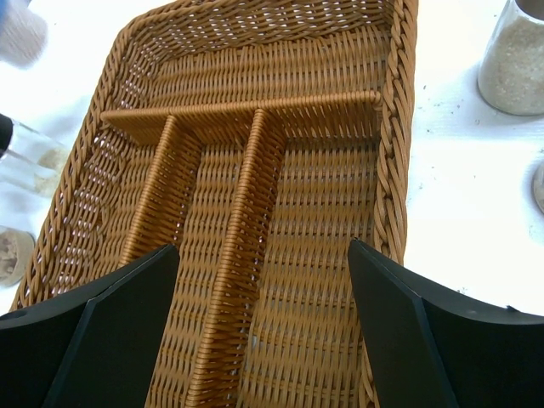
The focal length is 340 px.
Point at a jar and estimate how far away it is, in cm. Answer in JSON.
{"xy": [15, 242], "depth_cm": 36.2}
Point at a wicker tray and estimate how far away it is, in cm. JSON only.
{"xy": [174, 152], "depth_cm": 28.4}
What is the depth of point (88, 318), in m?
0.077
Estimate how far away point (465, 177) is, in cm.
23.3
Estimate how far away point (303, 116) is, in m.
0.246
